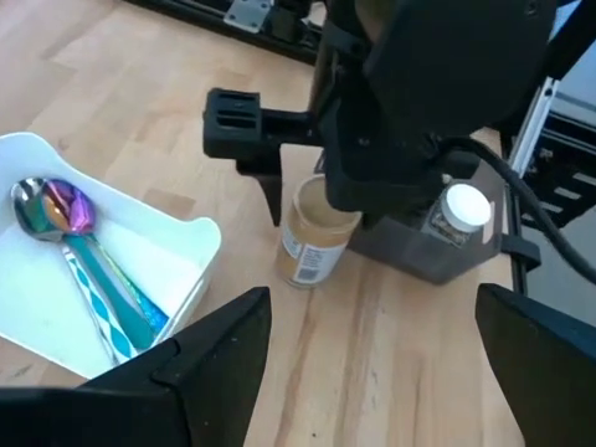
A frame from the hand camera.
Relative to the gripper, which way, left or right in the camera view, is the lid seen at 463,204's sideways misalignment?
right
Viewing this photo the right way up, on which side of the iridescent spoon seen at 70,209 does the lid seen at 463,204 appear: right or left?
right
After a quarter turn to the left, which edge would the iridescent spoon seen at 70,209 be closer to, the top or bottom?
bottom
